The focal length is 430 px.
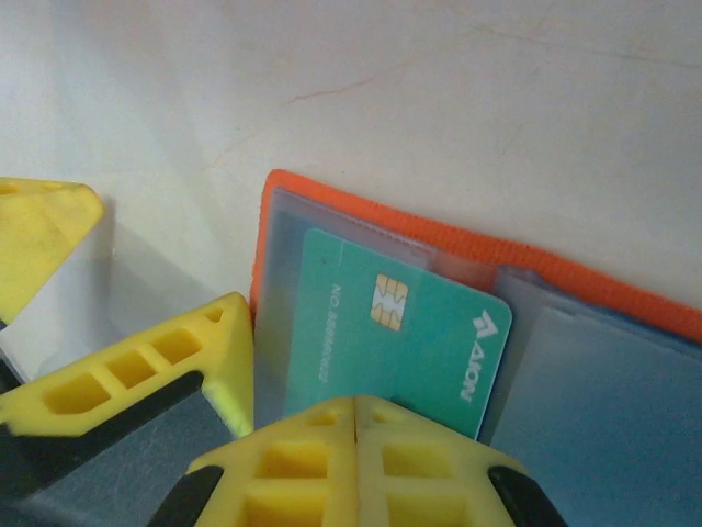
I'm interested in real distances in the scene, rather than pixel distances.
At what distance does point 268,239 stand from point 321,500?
79mm

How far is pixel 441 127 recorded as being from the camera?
91 mm

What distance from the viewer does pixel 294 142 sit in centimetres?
11.7

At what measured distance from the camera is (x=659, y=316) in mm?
72

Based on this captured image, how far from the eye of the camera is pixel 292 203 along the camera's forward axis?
116 mm

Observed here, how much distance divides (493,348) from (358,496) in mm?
42

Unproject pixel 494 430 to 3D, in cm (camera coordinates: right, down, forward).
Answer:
(3.0, 3.4, 8.8)

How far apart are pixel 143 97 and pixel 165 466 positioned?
12.9cm

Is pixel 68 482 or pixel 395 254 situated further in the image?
pixel 395 254

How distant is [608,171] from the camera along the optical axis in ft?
0.24

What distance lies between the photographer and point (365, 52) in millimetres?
99

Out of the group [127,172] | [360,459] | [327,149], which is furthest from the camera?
[127,172]

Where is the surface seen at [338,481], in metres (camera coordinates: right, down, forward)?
(-0.001, 0.031, 0.060)

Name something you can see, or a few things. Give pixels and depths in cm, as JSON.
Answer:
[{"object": "teal credit card", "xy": [406, 329], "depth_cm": 9.8}]

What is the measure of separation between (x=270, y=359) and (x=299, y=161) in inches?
2.34

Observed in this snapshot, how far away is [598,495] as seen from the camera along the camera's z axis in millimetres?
78

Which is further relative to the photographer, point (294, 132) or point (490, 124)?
point (294, 132)

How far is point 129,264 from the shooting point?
18.7cm
